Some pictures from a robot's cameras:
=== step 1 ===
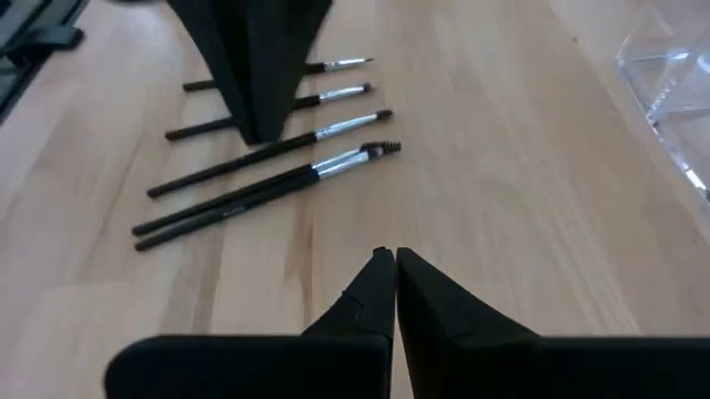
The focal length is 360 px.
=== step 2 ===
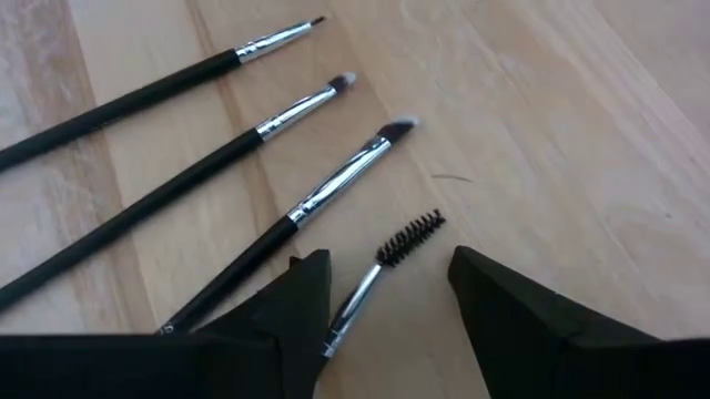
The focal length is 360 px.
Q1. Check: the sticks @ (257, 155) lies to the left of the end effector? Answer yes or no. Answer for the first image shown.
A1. yes

